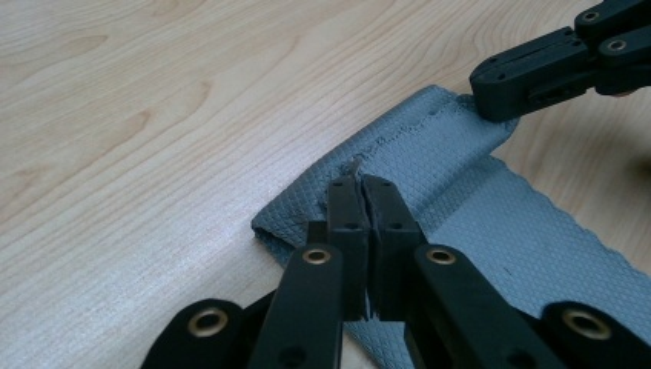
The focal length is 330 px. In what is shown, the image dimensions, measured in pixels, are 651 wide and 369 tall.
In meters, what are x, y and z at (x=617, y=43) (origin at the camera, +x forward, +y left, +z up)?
(0.117, -0.103, 0.050)

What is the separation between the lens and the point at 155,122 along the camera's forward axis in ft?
0.509

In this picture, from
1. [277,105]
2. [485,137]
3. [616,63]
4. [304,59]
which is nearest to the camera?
[616,63]

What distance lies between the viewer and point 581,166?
19.0cm

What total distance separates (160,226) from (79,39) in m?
0.118

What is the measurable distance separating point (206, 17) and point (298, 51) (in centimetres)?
5.8

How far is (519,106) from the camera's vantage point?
13.8 cm

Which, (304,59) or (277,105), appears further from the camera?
(304,59)

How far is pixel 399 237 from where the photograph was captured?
7.6 cm

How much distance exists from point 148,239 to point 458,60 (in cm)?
20.7

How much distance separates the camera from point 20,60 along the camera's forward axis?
0.521 ft

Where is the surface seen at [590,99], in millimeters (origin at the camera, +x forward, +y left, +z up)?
(224, -179, 58)

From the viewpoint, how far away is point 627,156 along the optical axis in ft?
0.660

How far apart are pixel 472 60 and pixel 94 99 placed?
22.0 centimetres

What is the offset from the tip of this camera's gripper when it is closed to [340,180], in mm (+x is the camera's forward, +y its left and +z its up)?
(-14, 5, 9)

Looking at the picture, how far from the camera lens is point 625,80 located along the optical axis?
0.119m

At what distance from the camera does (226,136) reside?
0.158m

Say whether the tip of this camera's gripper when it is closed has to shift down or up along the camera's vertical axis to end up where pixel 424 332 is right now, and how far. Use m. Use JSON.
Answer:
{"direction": "down", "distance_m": 0.023}

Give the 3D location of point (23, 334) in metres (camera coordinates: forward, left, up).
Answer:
(0.107, 0.098, -0.048)

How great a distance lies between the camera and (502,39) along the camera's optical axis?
24.1 centimetres

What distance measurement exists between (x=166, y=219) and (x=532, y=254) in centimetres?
15.9

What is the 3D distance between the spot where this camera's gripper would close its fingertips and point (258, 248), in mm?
46

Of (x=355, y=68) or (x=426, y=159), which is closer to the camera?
(x=426, y=159)

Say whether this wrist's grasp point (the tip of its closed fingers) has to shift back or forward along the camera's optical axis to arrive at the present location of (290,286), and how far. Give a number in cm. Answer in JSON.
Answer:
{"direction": "back", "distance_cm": 5.1}

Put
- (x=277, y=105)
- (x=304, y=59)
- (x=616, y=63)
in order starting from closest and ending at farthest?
1. (x=616, y=63)
2. (x=277, y=105)
3. (x=304, y=59)
